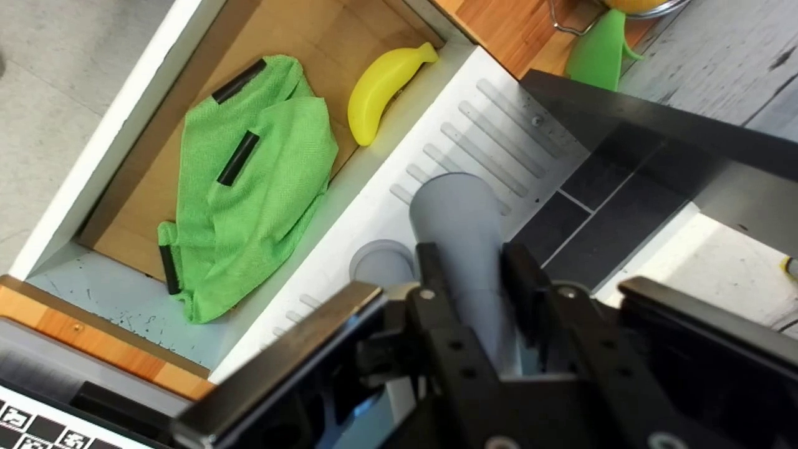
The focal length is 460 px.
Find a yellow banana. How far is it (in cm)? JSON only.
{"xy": [381, 93], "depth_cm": 37.1}
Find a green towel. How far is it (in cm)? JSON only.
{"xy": [255, 193], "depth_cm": 37.1}
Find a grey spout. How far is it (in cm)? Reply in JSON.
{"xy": [458, 209], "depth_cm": 17.2}
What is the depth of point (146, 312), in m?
0.38
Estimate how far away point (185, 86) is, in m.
0.36
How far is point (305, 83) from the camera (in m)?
0.37
